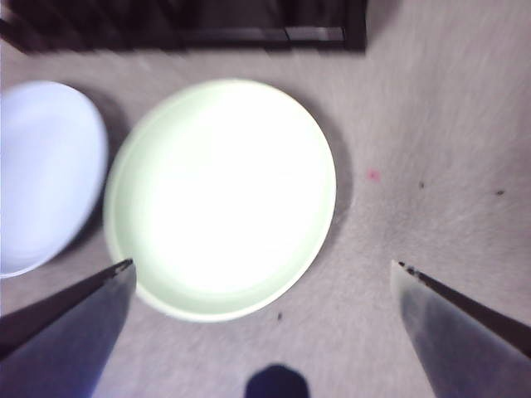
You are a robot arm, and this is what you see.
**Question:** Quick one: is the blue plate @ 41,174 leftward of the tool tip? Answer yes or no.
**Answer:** yes

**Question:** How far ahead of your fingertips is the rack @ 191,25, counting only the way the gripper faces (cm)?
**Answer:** The rack @ 191,25: 29.5 centimeters.

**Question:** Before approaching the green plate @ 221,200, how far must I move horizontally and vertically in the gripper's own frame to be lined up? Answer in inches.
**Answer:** Move the gripper 1.7 inches left and 1.9 inches down.

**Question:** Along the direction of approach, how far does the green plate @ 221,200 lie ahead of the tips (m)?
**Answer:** About 0.188 meters.

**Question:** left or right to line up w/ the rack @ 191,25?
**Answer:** From what I can see, left.

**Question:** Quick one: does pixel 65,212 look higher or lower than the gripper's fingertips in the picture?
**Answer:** Pixel 65,212 is higher in the picture.

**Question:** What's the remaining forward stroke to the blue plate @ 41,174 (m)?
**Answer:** About 0.255 meters along the axis.

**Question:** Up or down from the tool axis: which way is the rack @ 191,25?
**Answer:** For pointing at the rack @ 191,25, the required vertical shift in the gripper's own frame is up.

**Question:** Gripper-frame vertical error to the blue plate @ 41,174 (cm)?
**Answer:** The TCP, moving up or down in the gripper frame to center on the blue plate @ 41,174, needs to go 4.5 centimeters down.

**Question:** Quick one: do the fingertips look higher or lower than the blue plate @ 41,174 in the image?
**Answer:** The fingertips are lower in the image.

